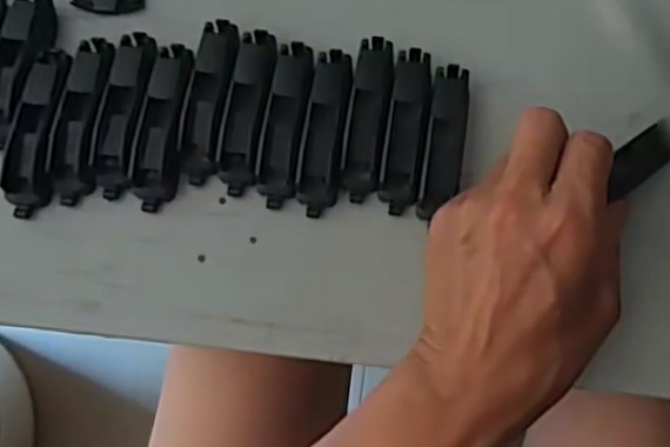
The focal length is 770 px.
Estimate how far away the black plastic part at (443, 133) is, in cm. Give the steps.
Opposite edges: (451, 64), (430, 219)
Real span ≈ 7.1 cm
Apparent span = √((451 − 430)² + (219 − 64)²) = 156 px
Distance = focal length × real span / apparent span = 770 × 7.1 / 156 = 35.0 cm
